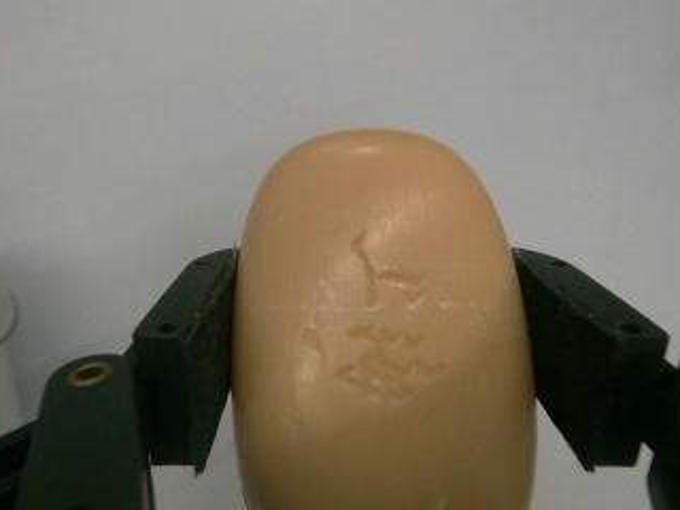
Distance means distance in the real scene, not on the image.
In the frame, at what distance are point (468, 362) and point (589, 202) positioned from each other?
191mm

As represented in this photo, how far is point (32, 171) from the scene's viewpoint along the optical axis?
0.694 ft

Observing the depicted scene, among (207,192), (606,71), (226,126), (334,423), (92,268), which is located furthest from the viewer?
(606,71)

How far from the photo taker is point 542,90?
26.7 cm

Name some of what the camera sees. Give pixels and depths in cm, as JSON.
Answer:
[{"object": "soap bar", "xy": [381, 328], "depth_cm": 7.4}]

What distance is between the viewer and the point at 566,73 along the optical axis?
0.28 meters

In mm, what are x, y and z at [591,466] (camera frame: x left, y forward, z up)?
(-39, 72, -33)

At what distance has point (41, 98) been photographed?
23.4 centimetres

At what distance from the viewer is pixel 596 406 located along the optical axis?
7.1cm

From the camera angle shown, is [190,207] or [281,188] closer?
[281,188]

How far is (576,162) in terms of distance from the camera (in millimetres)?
242

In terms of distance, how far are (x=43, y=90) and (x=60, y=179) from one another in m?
0.06

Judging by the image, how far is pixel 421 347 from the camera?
74 millimetres

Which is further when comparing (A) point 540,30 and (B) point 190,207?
(A) point 540,30

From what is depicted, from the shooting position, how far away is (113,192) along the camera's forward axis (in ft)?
0.69

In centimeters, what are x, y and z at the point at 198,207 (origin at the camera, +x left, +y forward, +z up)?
(6.5, 20.9, 2.2)

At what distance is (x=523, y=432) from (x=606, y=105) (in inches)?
9.89

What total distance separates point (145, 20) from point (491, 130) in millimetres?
212
